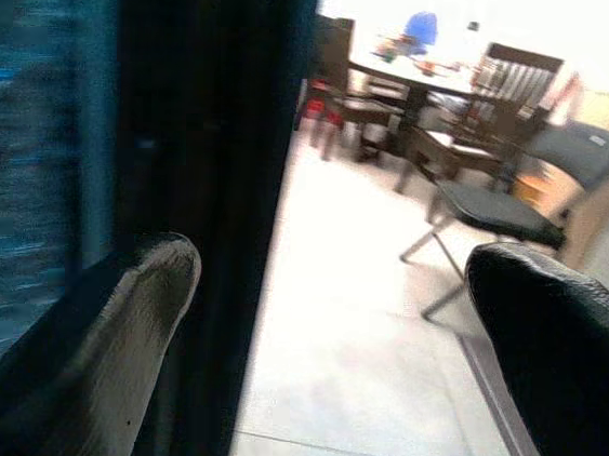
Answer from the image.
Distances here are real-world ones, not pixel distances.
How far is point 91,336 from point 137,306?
1.1 cm
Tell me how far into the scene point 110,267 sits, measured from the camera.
7.3 cm
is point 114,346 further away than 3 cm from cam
yep
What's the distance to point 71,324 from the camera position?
6.1 cm
